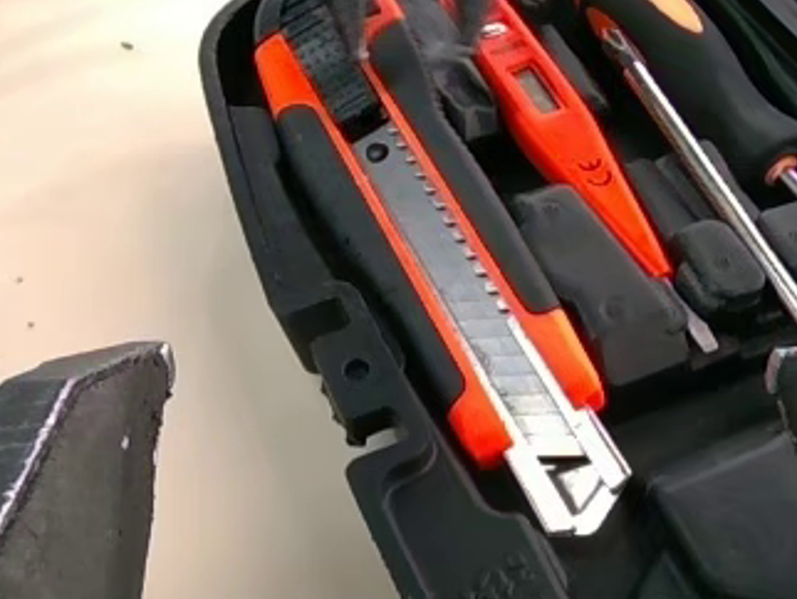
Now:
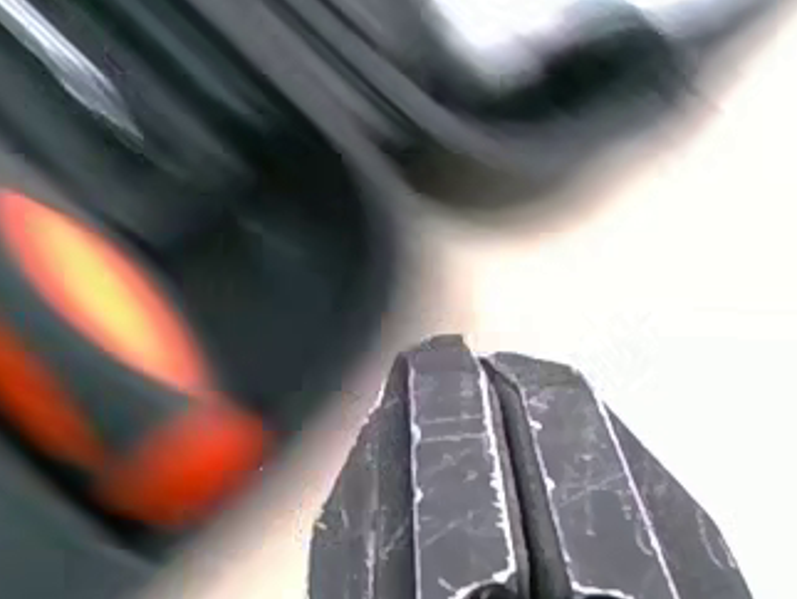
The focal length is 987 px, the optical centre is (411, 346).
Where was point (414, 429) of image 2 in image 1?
moved
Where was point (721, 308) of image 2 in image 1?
out of view
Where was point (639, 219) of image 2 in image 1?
out of view
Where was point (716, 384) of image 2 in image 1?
out of view
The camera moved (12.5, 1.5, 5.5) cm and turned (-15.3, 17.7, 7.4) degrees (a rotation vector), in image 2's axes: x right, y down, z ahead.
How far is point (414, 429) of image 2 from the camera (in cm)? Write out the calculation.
Match in image 1: it moved, so can't triangulate
Estimated depth ≈ 7.6 cm
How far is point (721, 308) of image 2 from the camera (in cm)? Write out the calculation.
Match in image 1: out of view, so can't triangulate
Estimated depth ≈ 17.5 cm
